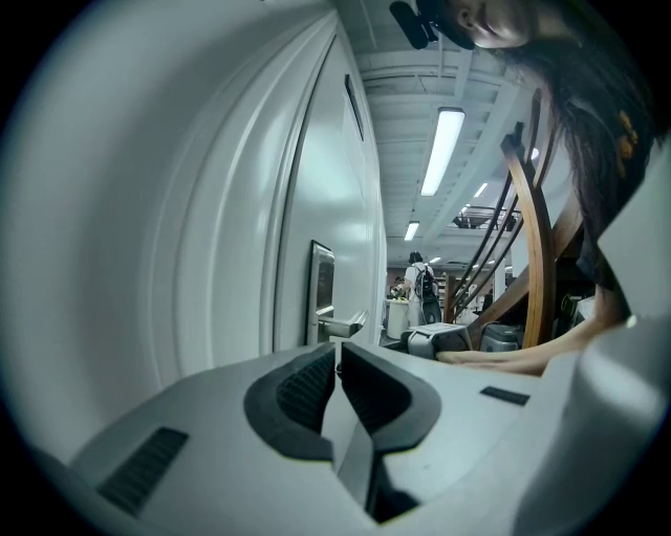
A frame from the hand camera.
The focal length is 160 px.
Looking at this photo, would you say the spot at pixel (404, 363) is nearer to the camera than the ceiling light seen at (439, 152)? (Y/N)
Y

